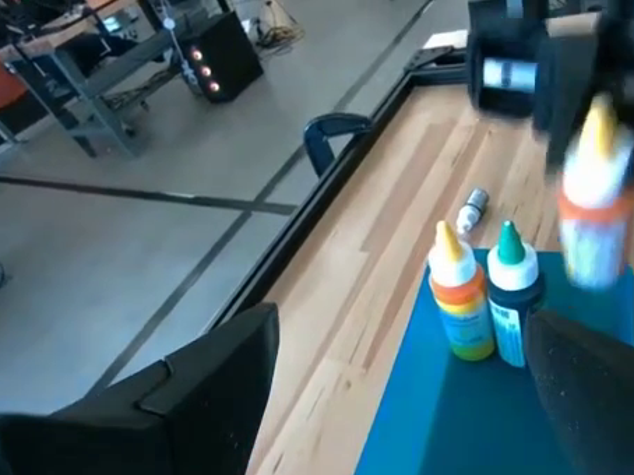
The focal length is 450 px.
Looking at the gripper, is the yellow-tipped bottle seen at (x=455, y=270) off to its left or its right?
right

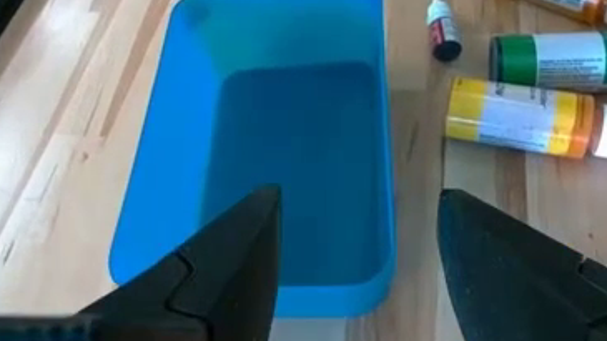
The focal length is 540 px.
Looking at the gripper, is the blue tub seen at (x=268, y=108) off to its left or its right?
left

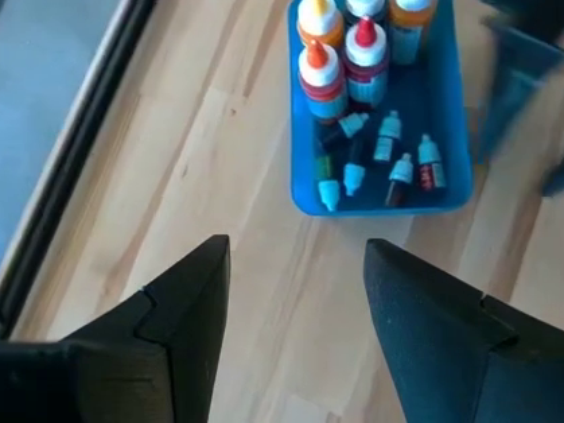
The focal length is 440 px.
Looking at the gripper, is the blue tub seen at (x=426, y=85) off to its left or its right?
right

